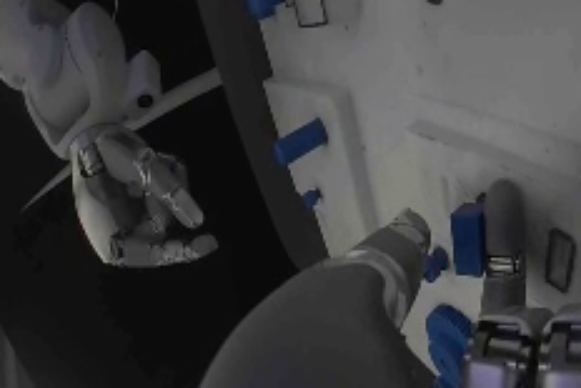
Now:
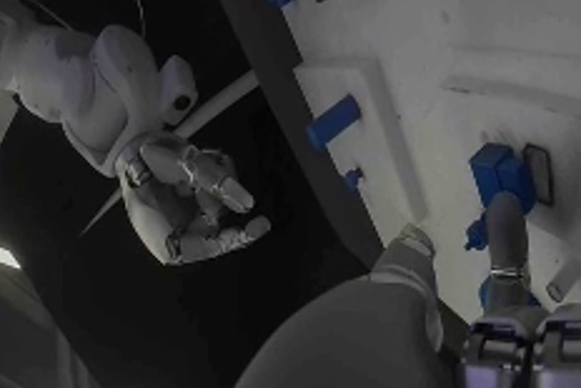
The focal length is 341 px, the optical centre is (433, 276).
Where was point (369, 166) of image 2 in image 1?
[329, 189]
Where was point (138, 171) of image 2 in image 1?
[92, 161]
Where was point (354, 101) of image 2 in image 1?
[322, 125]
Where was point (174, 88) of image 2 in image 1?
[139, 84]
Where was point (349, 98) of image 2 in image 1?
[317, 122]
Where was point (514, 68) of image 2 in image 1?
[475, 126]
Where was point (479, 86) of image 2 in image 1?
[442, 136]
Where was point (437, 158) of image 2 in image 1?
[395, 193]
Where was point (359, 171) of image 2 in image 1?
[318, 192]
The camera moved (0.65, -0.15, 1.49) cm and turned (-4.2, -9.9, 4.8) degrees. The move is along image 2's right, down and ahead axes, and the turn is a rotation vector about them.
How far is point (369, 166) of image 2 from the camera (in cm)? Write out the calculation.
In image 1: (329, 189)
Lens distortion: too large to triangulate
Depth by eye ≈ 26.9 cm
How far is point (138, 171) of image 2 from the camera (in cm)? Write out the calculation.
In image 1: (92, 161)
Lens distortion: too large to triangulate
Depth by eye ≈ 24.1 cm
